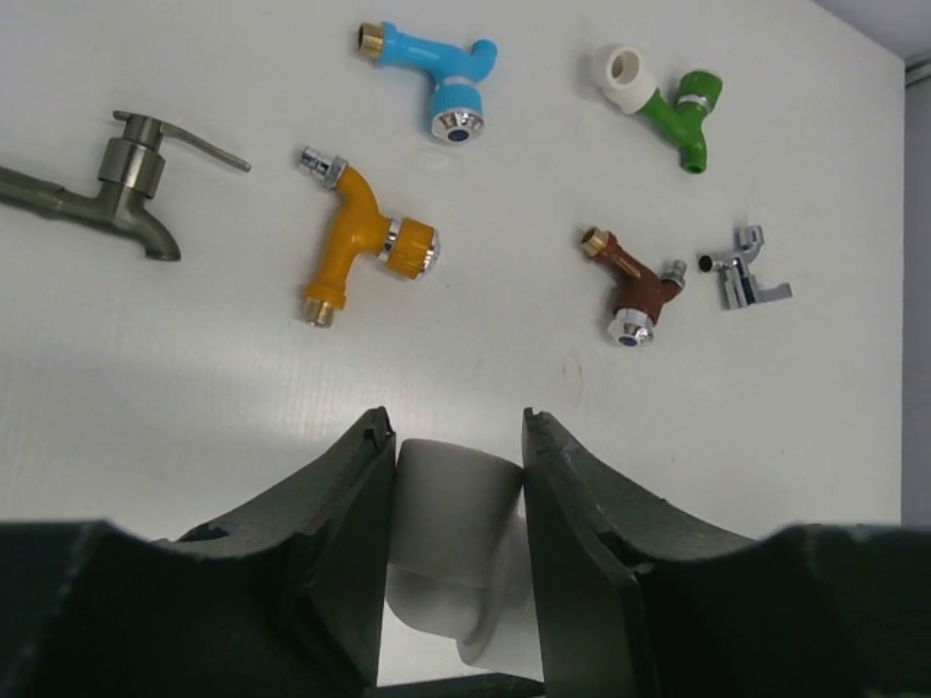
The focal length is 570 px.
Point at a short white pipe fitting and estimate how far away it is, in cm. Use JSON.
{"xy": [621, 73], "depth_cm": 47.3}
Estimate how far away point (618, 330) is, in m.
0.468
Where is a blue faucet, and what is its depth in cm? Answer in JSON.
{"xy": [457, 71], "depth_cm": 41.1}
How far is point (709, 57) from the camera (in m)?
0.570
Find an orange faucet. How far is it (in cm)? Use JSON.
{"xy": [405, 243], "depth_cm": 37.2}
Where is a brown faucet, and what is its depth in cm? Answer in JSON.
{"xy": [645, 291], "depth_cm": 47.3}
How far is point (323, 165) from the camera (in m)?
0.368
